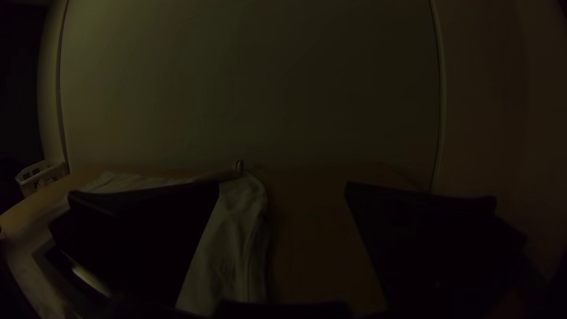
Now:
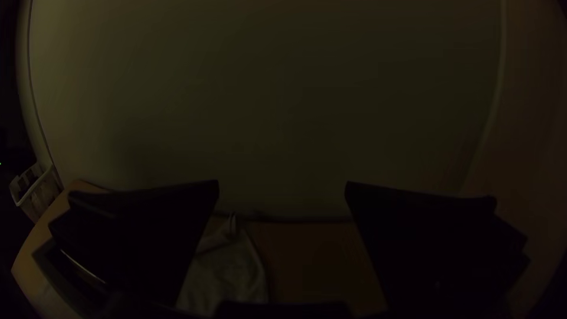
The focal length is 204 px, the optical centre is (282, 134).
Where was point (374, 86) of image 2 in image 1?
[332, 51]
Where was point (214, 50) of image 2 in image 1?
[232, 38]
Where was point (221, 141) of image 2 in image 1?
[233, 98]
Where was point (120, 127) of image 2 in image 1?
[152, 99]
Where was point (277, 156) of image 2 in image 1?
[273, 106]
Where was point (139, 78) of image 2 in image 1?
[177, 58]
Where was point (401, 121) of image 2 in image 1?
[358, 75]
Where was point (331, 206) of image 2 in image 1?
[320, 153]
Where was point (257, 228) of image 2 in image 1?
[259, 171]
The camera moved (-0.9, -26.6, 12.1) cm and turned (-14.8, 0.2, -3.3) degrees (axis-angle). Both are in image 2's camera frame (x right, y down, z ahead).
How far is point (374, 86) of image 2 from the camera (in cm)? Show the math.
In image 1: (332, 51)
Lens distortion: too large to triangulate
Estimated depth ≈ 33.0 cm
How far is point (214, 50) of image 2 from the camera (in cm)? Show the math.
In image 1: (232, 38)
Lens distortion: too large to triangulate
Estimated depth ≈ 31.3 cm
